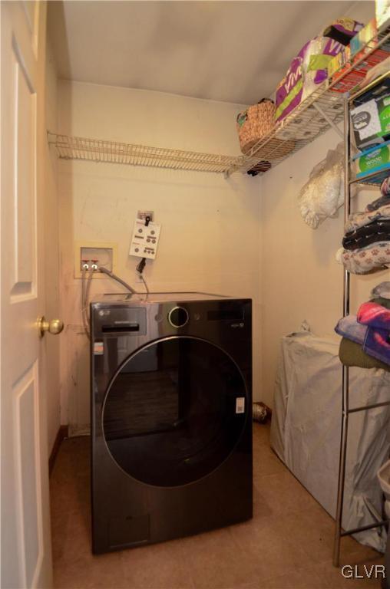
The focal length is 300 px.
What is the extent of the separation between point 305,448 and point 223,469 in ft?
1.70

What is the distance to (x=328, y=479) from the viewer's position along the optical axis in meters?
1.35

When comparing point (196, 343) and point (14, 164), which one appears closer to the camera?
point (14, 164)

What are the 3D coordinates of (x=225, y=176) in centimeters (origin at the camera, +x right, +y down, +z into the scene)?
(22, -87, 220)

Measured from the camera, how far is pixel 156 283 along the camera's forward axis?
210 cm

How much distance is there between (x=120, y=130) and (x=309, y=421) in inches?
82.1

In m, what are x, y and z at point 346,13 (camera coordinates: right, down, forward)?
(0.73, -1.35, 1.43)

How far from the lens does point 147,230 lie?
80.6 inches

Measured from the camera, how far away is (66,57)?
1.73m

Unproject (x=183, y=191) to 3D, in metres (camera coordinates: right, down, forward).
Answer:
(-0.08, -0.74, 2.13)

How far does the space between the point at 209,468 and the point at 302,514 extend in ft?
1.76

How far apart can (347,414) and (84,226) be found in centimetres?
179

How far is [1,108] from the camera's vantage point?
0.56 metres

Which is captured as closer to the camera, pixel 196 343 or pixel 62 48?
pixel 196 343

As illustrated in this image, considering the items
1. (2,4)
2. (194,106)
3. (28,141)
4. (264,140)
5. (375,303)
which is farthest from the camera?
(194,106)

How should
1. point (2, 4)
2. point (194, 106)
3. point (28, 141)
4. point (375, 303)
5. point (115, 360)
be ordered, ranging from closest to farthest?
point (2, 4) → point (28, 141) → point (375, 303) → point (115, 360) → point (194, 106)

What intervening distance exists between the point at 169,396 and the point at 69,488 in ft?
2.83

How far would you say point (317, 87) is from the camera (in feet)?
3.99

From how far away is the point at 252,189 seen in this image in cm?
227

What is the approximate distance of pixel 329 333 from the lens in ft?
5.37

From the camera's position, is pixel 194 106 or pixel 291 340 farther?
pixel 194 106

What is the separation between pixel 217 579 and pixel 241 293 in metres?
1.61

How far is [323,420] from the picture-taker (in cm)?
141
